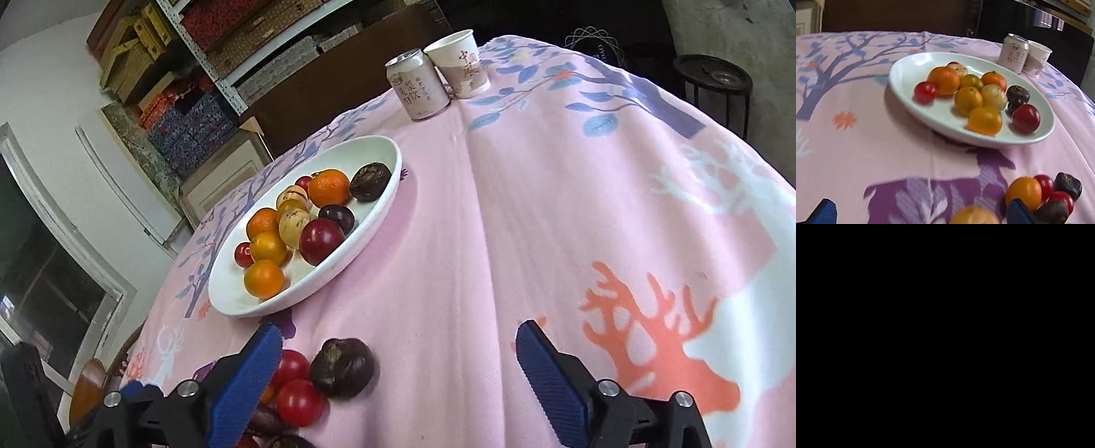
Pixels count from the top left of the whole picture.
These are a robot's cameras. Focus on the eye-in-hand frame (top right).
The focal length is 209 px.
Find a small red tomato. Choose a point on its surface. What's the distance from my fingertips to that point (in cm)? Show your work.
Where the fingertips would meet: at (920, 197), depth ≈ 13.1 cm
Small red tomato: at (925, 91), depth ≈ 26.6 cm
Ahead = object depth − fingertip depth = 26.6 − 13.1 = 13.5 cm
Right of the fingertips ≈ 0.6 cm
Down from the fingertips ≈ -10.3 cm
Total distance = √(ahead² + right² + down²) = √(13.5² + 0.6² + (-10.3)²) = 17.0 cm
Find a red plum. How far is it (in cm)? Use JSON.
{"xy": [1026, 118], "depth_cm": 24.4}
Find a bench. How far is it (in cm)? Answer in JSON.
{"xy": [863, 157], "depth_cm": 21.0}
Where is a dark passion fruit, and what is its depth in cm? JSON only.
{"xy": [1018, 93], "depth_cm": 31.1}
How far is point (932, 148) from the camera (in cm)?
23.1
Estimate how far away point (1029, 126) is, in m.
0.244
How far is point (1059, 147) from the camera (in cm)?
26.7
